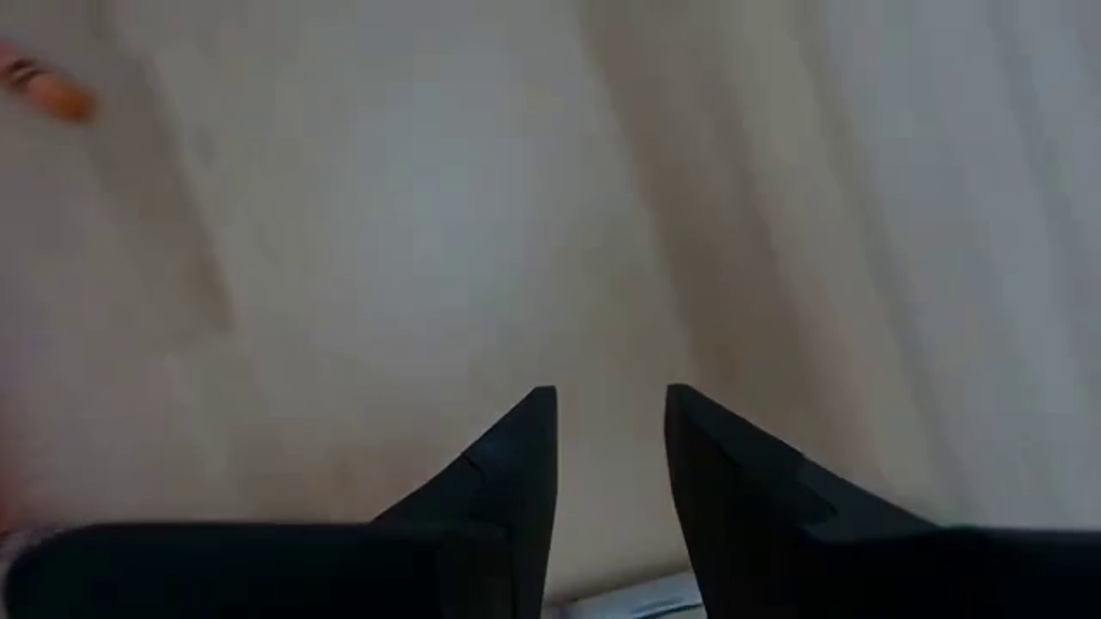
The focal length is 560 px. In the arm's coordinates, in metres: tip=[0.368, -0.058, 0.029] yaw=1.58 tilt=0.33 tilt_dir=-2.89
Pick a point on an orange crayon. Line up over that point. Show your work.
Orange crayon: at (59, 97)
Spot straight below the gripper: (610, 379)
Offset right in the picture ≈ -0.141 m
Offset up in the picture ≈ 0.072 m
Picture right, in the arm's axes = (cos(yaw), sin(yaw)) = (cos(1.58), sin(1.58)) = (-0.009, 1.000)
Picture up, in the arm's axes = (-sin(yaw), cos(yaw)) = (-1.000, -0.009)
Move = offset right · picture right + offset up · picture up = -0.141 · (-0.009, 1.000) + 0.072 · (-1.000, -0.009) = (-0.071, -0.142) m
Target = tip + move = (0.368, -0.058) + (-0.071, -0.142) = (0.297, -0.200) m
Length of the move = √((-0.071)² + (-0.142)²) = 0.159 m
Lined up to begin with (within 0.02 m)? 0.159 ≥ 0.02, so no
